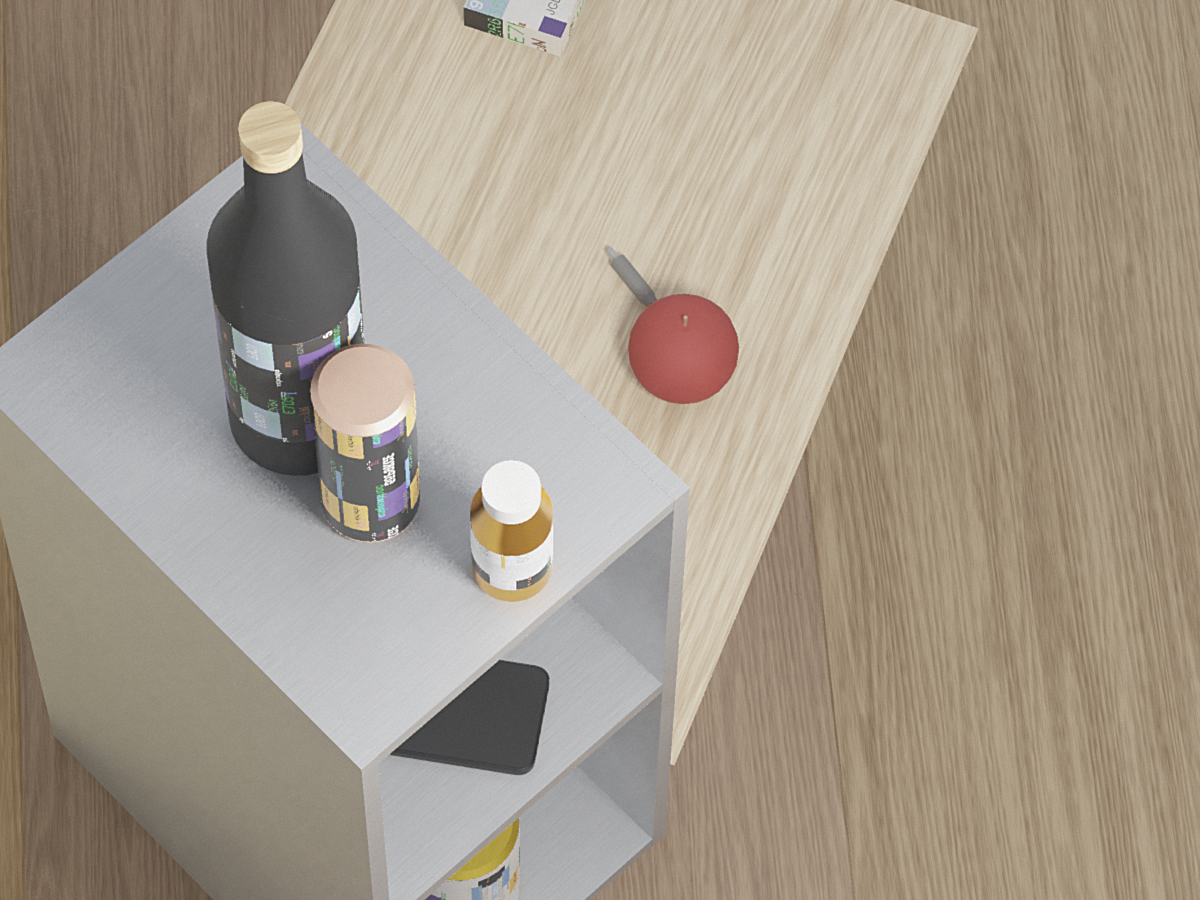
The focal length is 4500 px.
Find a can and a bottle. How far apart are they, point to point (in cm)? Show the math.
Can: at (366, 442), depth ≈ 229.0 cm
Bottle: at (280, 291), depth ≈ 224.3 cm
Difference across the image ≈ 8.5 cm
Depth difference = 229.0 − 224.3 = 4.7 cm
Straight-line distance = √(difference across the image² + depth difference²) = √(8.5² + 4.7²) = 9.7 cm
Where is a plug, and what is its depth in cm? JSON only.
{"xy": [631, 277], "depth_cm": 303.4}
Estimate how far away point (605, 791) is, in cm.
286.3
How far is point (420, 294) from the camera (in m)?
2.47
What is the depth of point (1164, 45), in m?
3.88
